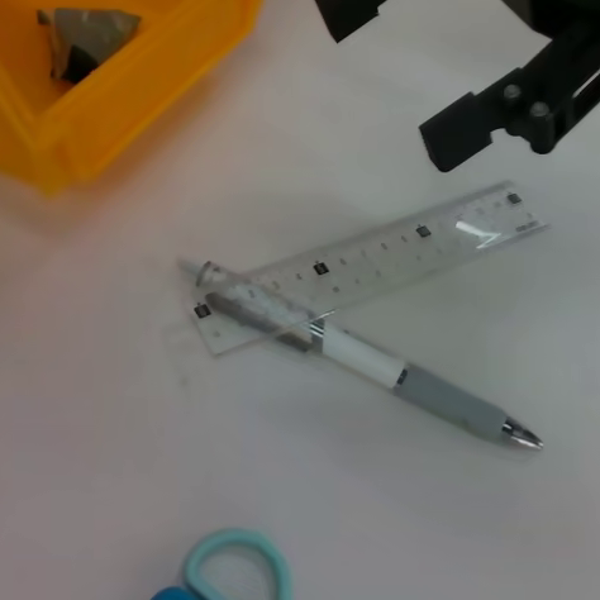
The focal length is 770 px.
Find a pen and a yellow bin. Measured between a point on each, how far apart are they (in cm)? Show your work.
Pen: at (410, 384), depth ~ 28.0 cm
Yellow bin: at (48, 132), depth ~ 24.6 cm
Difference across the image ~ 14.5 cm
Depth difference = 28.0 - 24.6 = 3.4 cm
Total distance = sqrt(difference across the image**2 + depth difference**2) = sqrt(14.5**2 + 3.4**2) = 14.9 cm
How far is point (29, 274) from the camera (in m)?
0.29
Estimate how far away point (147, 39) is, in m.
0.28
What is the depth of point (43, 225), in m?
0.30
